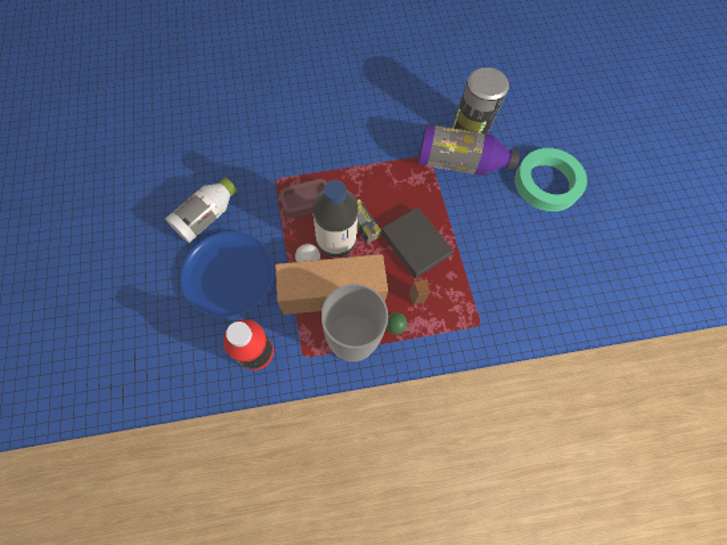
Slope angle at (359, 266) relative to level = 0 degrees
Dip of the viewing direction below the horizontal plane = 68 degrees
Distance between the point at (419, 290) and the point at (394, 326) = 6.5cm
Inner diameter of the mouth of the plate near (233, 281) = 14.5cm
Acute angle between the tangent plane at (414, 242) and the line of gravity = 90 degrees
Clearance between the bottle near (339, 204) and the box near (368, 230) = 0.7cm
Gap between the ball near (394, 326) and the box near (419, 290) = 3.0cm
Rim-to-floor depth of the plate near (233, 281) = 0.9cm
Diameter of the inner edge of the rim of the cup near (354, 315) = 8.0cm
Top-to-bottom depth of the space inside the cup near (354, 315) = 11.8cm
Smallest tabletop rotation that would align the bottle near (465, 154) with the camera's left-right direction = 11 degrees
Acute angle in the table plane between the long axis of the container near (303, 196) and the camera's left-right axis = 17 degrees
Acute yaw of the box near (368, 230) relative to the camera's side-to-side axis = 59 degrees
